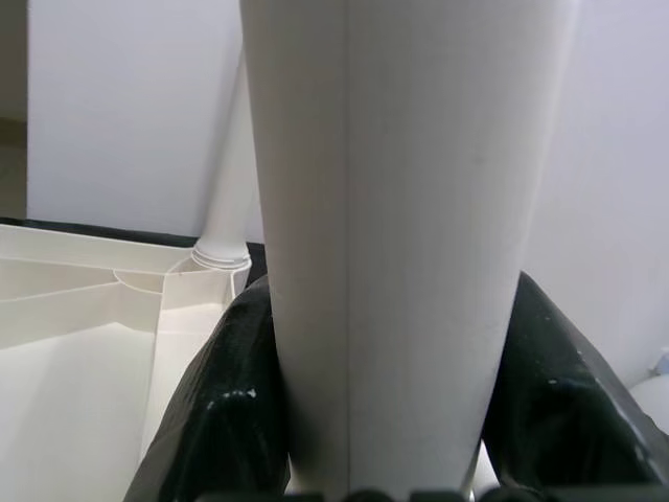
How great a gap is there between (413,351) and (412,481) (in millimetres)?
25

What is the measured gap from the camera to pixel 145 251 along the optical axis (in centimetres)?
38.0

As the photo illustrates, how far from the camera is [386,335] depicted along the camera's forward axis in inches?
2.11

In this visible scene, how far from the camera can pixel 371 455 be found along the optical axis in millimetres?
63

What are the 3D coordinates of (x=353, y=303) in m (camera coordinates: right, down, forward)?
(0.002, 0.007, 0.053)

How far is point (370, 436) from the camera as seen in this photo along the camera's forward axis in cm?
6.1

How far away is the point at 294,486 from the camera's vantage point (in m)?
0.072

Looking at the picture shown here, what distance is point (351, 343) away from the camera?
5.5 cm

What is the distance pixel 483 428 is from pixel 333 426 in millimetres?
24

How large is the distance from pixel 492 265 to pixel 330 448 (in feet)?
0.120

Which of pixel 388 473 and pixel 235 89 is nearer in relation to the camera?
pixel 388 473

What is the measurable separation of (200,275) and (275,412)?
35.5 cm

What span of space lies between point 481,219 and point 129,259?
0.378m

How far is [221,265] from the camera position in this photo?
1.331 feet

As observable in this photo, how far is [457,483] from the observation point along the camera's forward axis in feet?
0.224

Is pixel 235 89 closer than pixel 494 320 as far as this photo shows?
No

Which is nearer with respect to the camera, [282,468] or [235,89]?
[282,468]

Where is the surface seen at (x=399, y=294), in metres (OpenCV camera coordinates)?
(0.008, 0.006, 0.052)

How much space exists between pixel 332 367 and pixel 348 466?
1.9 centimetres

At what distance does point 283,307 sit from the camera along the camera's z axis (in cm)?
5.9

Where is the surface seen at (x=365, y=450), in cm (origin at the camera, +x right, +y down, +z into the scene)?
(0.4, 3.0, 6.2)
